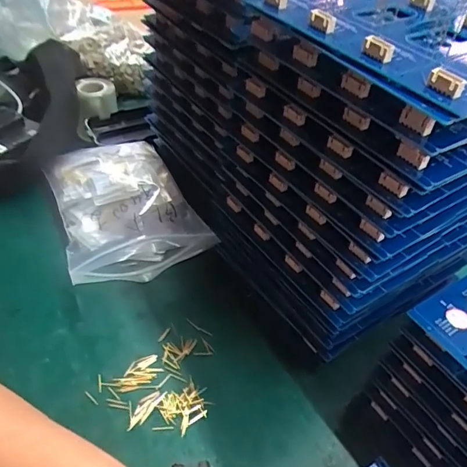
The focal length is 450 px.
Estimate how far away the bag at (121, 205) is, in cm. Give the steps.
Opposite edges: (68, 271), (217, 237)
Real size ≈ 16.7 cm
Size in pixels = √((217 - 68)² + (271 - 237)²) = 153 px
Depth = focal length × real size / size in pixels = 450 × 16.7 / 153 = 49.1 cm
